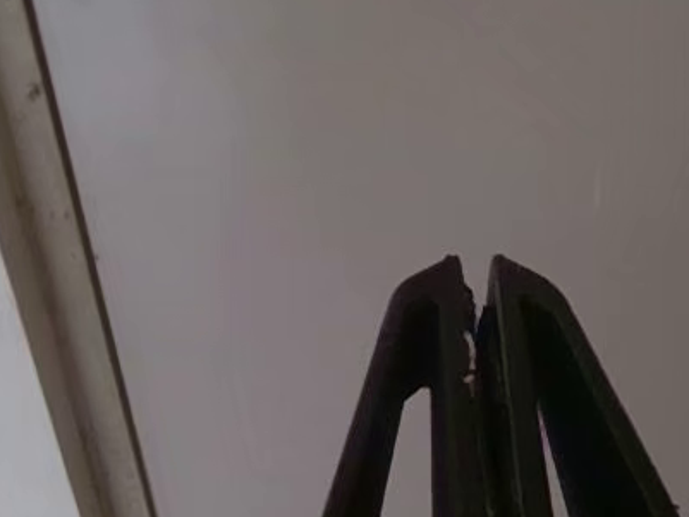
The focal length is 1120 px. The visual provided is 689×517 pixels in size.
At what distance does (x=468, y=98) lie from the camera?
538 mm

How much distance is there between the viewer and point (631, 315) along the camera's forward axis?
0.603 metres

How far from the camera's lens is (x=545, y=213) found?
22.48 inches

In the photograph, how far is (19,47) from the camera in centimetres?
54.1

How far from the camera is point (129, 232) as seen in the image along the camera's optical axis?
1.954ft

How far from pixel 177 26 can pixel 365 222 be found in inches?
5.29

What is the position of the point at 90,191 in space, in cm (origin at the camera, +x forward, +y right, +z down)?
(58.1, -12.9, -3.3)

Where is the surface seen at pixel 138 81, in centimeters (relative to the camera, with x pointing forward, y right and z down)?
(54.5, -9.7, -8.2)

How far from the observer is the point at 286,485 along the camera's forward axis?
697mm

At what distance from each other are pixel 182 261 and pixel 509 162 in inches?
7.08

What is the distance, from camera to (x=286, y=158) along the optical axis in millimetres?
563

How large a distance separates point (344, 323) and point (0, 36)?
0.227m

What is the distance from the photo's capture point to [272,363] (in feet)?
2.098

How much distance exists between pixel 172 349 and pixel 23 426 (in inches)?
3.79

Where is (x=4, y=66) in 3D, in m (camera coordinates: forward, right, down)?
(0.547, -0.161, -0.090)

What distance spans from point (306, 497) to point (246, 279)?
0.170m

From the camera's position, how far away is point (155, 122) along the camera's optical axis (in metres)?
0.556
